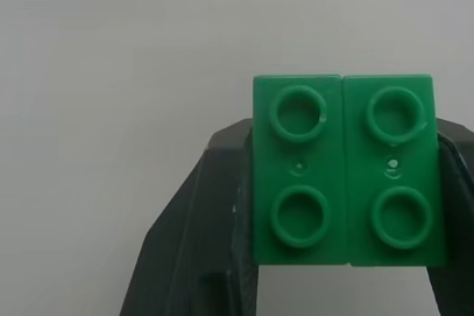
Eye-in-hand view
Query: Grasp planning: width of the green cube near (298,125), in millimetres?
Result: Roughly 16 mm.
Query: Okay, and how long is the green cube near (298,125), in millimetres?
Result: I make the green cube near (298,125) about 32 mm.
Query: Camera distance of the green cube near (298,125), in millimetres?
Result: Around 81 mm.
